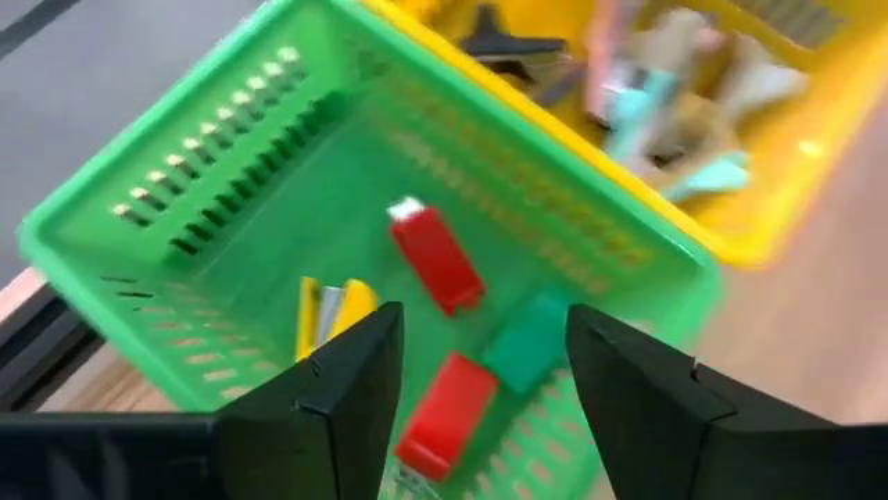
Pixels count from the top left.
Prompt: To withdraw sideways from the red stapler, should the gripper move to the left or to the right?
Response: right

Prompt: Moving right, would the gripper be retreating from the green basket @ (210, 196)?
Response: yes

